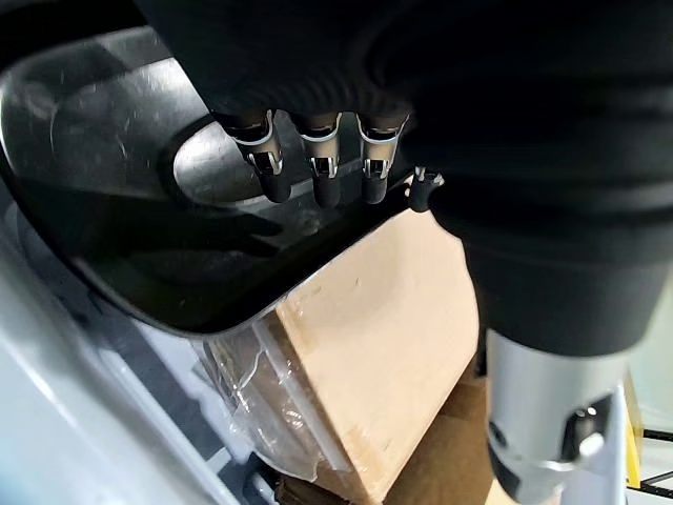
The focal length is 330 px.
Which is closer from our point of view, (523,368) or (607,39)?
(607,39)

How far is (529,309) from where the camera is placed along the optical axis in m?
0.065

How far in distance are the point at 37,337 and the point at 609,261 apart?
0.662 feet

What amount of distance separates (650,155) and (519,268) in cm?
2.4

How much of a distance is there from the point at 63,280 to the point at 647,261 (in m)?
0.216

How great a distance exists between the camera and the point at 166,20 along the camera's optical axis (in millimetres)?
64

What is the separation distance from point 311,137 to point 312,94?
63mm

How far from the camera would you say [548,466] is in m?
0.082

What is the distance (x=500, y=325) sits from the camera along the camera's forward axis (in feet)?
0.236

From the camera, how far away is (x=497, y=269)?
6.5 cm

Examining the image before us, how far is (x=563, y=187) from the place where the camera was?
51 millimetres

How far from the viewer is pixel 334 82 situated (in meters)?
0.070

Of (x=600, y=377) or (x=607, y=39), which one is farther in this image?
(x=600, y=377)

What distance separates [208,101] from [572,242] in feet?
0.303

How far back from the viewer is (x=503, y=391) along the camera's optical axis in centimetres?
7.9

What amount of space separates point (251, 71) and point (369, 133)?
3.03 inches

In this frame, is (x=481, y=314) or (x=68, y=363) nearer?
(x=481, y=314)

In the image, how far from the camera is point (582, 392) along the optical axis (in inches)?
2.74

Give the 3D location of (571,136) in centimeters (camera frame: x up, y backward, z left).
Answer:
(1.9, -4.7, -3.2)

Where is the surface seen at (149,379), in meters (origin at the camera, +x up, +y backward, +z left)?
(-0.063, -0.194, 0.114)

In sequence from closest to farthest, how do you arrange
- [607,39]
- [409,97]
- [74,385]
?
[607,39] → [409,97] → [74,385]

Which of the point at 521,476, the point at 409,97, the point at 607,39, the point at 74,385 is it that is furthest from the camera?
the point at 74,385

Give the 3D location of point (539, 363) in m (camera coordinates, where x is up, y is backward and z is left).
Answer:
(-0.019, -0.069, -0.041)
